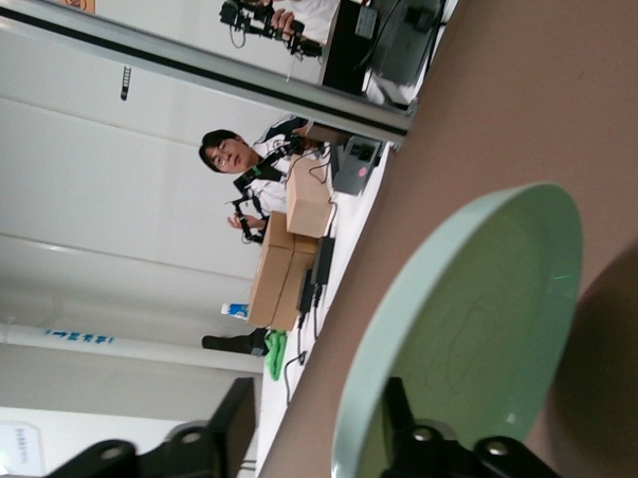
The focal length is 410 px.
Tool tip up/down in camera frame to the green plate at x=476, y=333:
Up.
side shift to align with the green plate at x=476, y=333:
7.7 centimeters right.
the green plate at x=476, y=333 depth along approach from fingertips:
3.9 centimeters.
